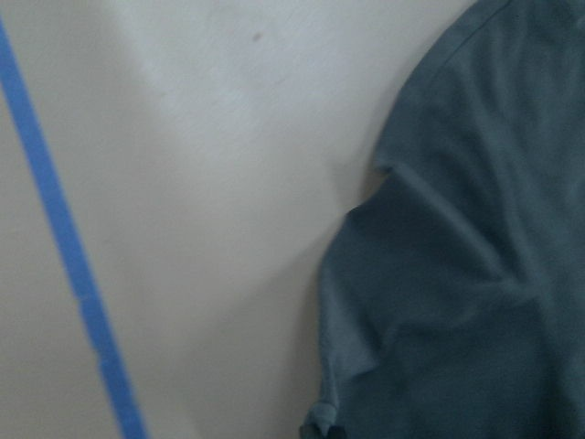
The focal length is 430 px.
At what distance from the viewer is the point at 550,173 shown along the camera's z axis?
0.25m

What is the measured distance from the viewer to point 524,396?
213mm

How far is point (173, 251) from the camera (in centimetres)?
19.6

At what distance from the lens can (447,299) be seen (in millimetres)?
212

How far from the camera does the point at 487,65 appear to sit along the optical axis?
0.25m

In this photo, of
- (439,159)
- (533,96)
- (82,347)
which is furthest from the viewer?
(533,96)

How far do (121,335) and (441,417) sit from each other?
154 mm

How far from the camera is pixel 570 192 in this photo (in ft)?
0.81

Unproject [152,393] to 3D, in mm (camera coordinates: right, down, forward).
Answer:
(-61, 74, 184)

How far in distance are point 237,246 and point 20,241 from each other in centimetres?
9.3

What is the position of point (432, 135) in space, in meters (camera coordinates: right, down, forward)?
(0.077, -0.048, 0.235)

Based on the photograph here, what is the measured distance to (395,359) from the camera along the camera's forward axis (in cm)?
20.6

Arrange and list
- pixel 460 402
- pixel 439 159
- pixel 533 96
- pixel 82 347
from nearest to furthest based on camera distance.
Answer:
pixel 82 347
pixel 460 402
pixel 439 159
pixel 533 96

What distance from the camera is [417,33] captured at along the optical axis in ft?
0.81

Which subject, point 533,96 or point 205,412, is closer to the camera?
point 205,412

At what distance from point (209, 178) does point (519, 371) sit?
0.599ft

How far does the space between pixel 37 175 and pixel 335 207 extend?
139 mm

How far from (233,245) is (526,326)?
0.507 feet

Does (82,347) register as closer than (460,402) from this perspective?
Yes

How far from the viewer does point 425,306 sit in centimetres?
21.0

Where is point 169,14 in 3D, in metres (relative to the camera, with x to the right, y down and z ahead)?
(-0.063, -0.106, 0.216)

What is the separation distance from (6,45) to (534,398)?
307 mm

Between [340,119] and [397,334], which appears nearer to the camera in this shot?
[397,334]
